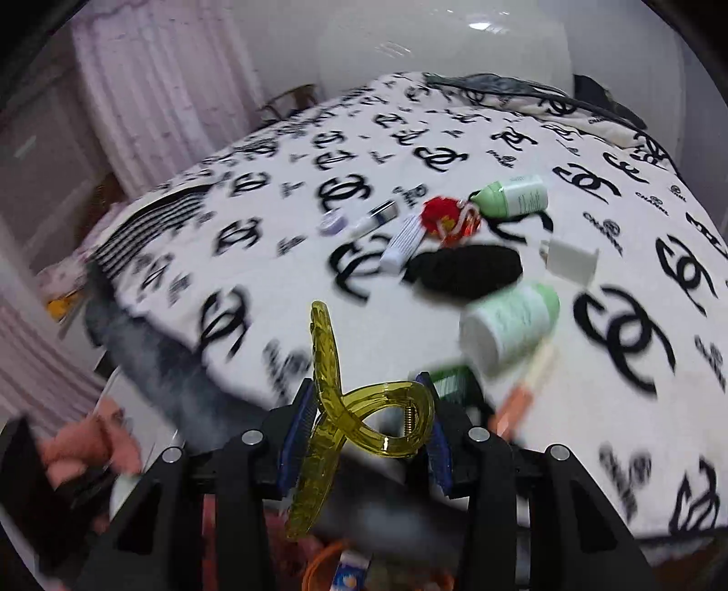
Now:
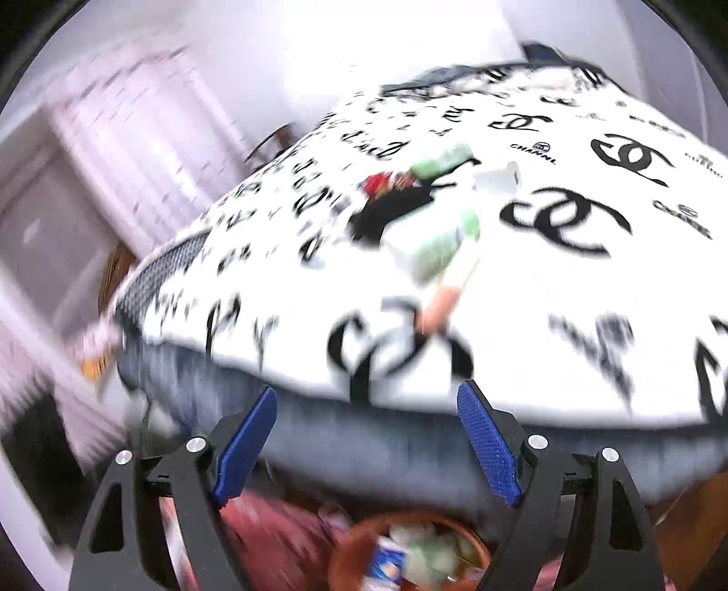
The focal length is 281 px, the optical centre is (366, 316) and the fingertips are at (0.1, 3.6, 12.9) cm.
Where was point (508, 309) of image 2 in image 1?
[572, 432]
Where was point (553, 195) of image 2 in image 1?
[622, 303]
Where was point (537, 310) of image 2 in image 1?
[595, 437]
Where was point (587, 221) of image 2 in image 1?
[648, 350]
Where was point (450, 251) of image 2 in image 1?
[528, 346]
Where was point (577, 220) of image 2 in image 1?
[640, 347]
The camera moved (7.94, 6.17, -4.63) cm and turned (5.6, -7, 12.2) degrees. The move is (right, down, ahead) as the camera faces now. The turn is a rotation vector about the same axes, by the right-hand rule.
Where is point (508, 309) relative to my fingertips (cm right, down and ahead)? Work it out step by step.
Same point in image 1: (572, 432)
Lens distortion: too large to triangulate
Depth by eye ≈ 16.0 cm
Right of the camera ≈ 8.9 cm
Down from the camera ≈ -0.4 cm
Offset = (right, down, depth) - fingertips = (8.9, -0.4, 16.0) - (0.1, 3.6, 12.9) = (8.8, -4.0, 3.1) cm
Between the fingers? no
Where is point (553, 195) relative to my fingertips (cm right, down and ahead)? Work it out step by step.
Same point in image 1: (622, 303)
Lens distortion: too large to triangulate
Depth by eye ≈ 19.5 cm
Right of the camera ≈ 16.9 cm
Down from the camera ≈ -10.9 cm
Offset = (right, down, depth) - fingertips = (16.9, -10.9, 19.5) - (0.1, 3.6, 12.9) = (16.8, -14.5, 6.6) cm
Between the fingers? no
